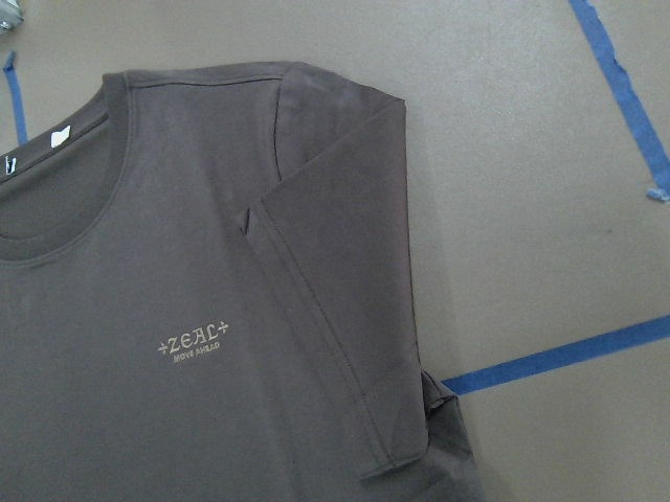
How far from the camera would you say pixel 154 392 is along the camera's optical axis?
32.0 cm

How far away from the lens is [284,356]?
0.964 feet

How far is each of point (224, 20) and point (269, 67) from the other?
0.185 feet

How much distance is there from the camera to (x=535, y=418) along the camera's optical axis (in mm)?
247

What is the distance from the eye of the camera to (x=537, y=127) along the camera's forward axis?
26.6 centimetres

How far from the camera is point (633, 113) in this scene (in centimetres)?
25.1

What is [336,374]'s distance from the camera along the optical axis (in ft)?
0.913

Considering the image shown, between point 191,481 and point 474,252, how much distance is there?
22.4 cm

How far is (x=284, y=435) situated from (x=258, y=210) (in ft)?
0.457

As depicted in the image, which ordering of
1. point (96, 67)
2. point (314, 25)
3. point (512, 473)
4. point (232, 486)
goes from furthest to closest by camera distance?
point (96, 67), point (314, 25), point (232, 486), point (512, 473)

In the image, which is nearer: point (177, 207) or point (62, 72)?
point (177, 207)

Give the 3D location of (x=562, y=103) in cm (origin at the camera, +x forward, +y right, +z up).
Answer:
(26.3, 12.3, 8.0)

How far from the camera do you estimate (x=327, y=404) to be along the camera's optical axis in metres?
0.280

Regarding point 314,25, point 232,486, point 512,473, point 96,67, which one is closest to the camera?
point 512,473

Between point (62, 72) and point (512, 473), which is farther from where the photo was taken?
point (62, 72)

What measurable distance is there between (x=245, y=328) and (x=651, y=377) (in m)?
0.222

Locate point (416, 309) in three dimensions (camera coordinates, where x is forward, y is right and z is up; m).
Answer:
(0.275, 0.045, -0.034)

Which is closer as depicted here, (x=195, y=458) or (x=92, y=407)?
(x=195, y=458)

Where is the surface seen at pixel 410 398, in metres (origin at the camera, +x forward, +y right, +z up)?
(0.256, 0.039, -0.079)

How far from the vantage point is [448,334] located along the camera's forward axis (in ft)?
0.876

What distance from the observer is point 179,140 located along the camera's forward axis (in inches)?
13.47

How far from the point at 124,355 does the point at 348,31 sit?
0.263 meters

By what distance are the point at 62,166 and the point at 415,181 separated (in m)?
0.275
